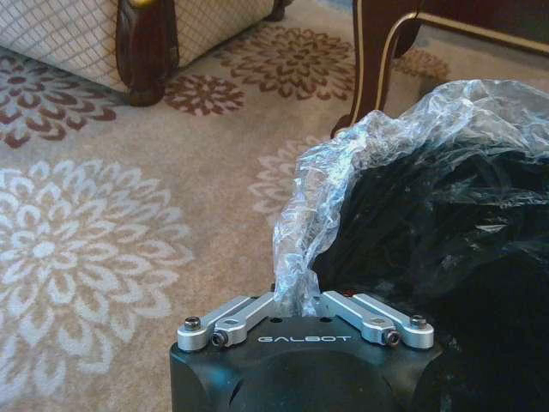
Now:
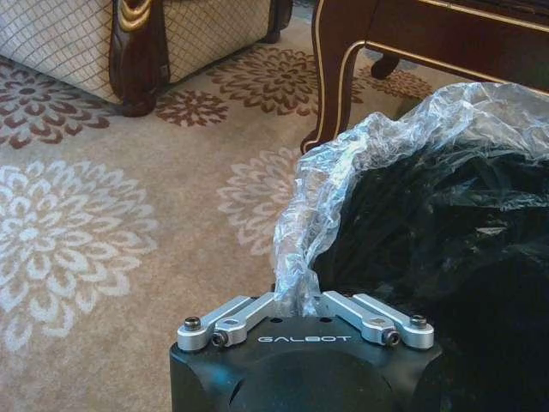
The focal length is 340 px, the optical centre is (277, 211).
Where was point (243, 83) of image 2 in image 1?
[254, 66]
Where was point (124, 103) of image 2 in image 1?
[132, 91]
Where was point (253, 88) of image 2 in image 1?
[266, 71]
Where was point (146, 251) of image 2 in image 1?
[182, 262]
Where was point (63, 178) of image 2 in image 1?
[73, 181]
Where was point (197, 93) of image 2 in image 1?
[207, 78]
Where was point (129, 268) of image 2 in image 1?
[166, 284]
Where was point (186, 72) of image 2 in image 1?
[195, 54]
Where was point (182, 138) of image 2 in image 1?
[199, 129]
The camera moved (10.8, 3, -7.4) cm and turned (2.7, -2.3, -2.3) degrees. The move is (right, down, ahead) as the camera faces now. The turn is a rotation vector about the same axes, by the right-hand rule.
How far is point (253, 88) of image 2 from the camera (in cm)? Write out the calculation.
In image 1: (266, 71)
Lens distortion: small
Corrected for the turn = (266, 71) rotated by (-2.7, 2.3, 2.3) degrees = (285, 89)
Shift in x = 285 - 253 = 32 px
Pixels from centre = 285 - 277 = 8 px
Depth = (focal length × move right - pixels from centre × move ahead) / shift = (340 × 10.8 - 8 × (-7.4)) / 32 = (3672 - (-59.2)) / 32 = 3731.2 / 32 = 116.6 cm
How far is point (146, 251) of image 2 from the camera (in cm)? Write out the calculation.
In image 1: (182, 262)
Lens distortion: small
Corrected for the turn = (182, 262) rotated by (-2.7, 2.3, 2.3) degrees = (194, 274)
Shift in x = 194 - 146 = 48 px
Pixels from centre = 194 - 277 = -83 px
Depth = (focal length × move right - pixels from centre × move ahead) / shift = (340 × 10.8 - (-83) × (-7.4)) / 48 = (3672 - 614.2) / 48 = 3057.8 / 48 = 63.7 cm
